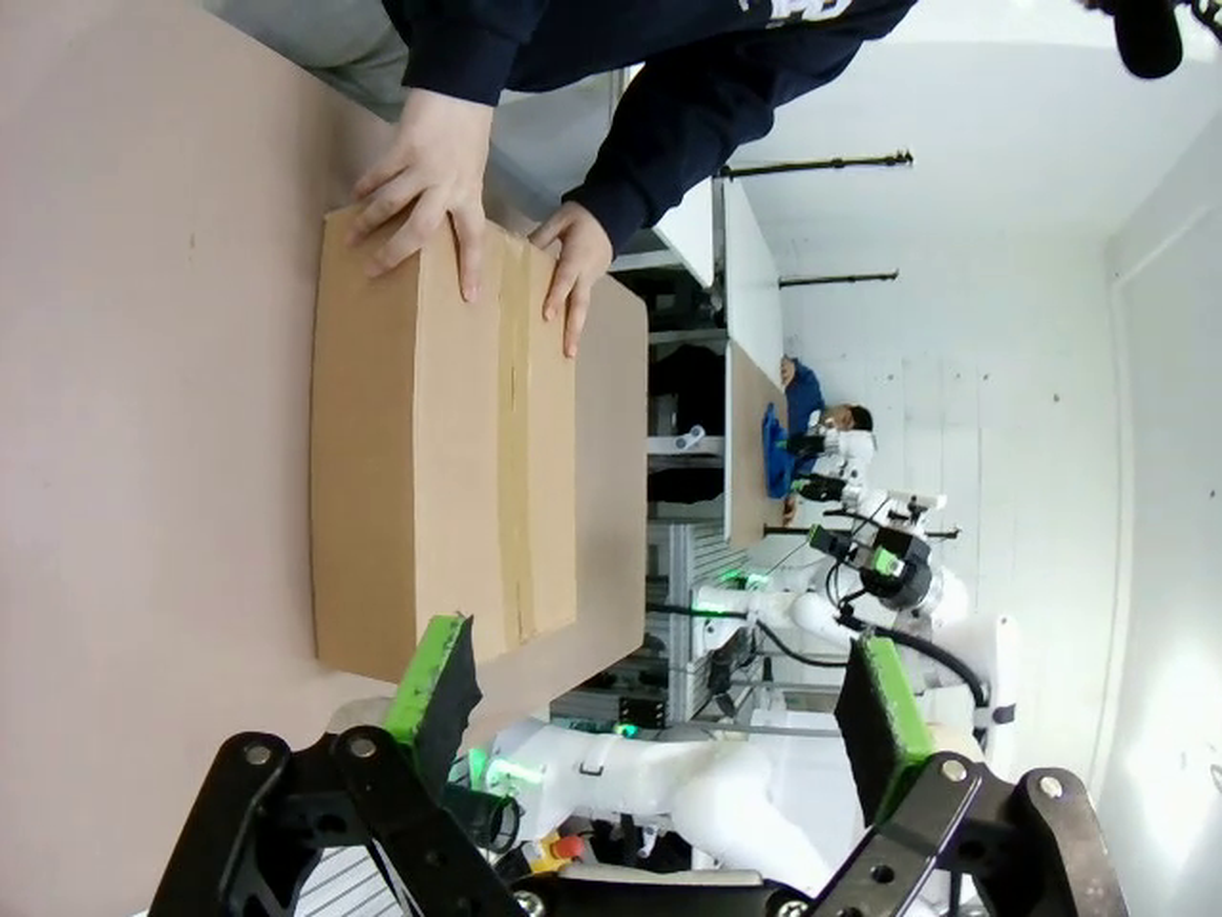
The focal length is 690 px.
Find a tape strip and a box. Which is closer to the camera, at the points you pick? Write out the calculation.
Tape strip: pixel (516, 276), depth ≈ 56.5 cm
Box: pixel (443, 476), depth ≈ 47.8 cm
Comparison: 47.8 < 56.5
Closer to the camera: box
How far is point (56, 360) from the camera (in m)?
0.292
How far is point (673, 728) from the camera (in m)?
1.942
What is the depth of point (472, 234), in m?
0.471
